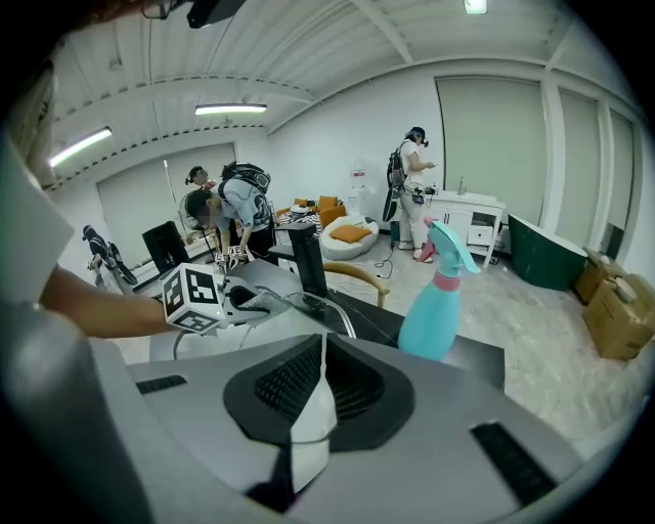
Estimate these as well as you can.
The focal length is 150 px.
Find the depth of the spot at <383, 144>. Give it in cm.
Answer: About 203.3 centimeters.
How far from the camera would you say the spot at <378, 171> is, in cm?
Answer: About 229.3 centimeters.
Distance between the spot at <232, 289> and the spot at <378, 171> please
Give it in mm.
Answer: About 2754 millimeters.
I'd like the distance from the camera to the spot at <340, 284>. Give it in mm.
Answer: About 1598 millimeters.
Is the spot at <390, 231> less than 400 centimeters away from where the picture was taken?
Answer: Yes.
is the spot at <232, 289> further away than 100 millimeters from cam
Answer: Yes.
